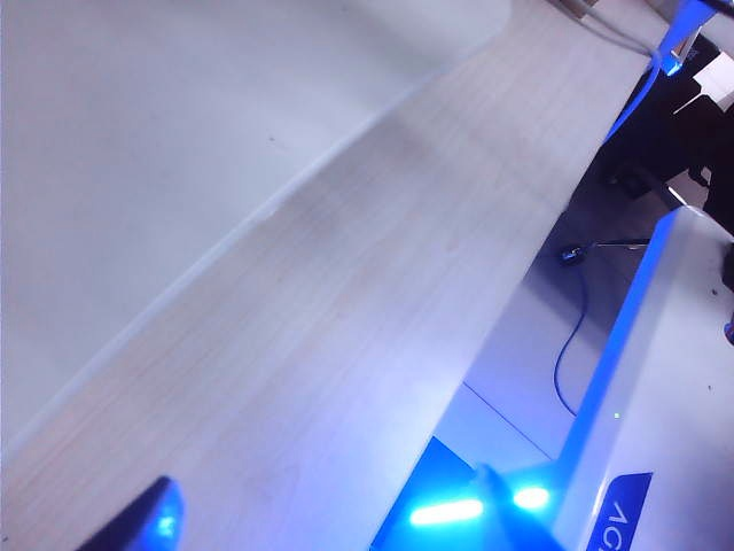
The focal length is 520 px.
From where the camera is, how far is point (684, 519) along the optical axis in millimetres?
350

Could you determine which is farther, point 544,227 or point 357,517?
point 544,227

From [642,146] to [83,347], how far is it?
1.625 m

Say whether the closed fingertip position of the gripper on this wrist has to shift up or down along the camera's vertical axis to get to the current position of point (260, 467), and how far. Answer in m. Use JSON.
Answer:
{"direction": "down", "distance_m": 0.060}

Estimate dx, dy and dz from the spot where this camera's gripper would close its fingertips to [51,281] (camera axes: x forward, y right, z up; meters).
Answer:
(0.112, -0.119, 0.036)

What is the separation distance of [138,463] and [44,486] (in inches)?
1.52

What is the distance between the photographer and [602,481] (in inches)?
13.15

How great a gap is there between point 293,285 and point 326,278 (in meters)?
0.022

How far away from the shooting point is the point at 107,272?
21.6 cm

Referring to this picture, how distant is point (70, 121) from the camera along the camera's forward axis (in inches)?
9.11

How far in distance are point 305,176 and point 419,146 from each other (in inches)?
5.54

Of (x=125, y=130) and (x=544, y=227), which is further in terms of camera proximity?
(x=544, y=227)

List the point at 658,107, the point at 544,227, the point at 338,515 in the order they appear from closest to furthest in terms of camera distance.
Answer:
the point at 338,515
the point at 544,227
the point at 658,107

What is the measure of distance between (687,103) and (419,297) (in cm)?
152.9

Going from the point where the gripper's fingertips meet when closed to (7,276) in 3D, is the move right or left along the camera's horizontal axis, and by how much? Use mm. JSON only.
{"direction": "left", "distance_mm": 133}

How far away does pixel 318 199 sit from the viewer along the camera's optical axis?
0.337 metres

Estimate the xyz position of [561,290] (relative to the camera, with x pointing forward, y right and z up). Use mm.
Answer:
(1356, 480, -37)

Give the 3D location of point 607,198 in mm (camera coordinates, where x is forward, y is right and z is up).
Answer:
(1560, 688, 235)

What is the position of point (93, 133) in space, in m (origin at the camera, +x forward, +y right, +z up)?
(0.234, -0.126, 0.064)

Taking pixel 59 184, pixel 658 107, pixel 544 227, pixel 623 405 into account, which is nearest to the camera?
pixel 59 184

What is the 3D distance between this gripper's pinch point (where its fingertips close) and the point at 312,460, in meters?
0.197

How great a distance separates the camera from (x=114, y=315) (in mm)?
211

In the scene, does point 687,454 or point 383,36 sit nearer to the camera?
point 383,36

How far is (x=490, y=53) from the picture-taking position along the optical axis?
1.490 feet

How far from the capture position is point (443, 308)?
34.6 centimetres

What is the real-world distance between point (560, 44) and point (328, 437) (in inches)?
16.79

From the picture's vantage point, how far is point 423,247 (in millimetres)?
357
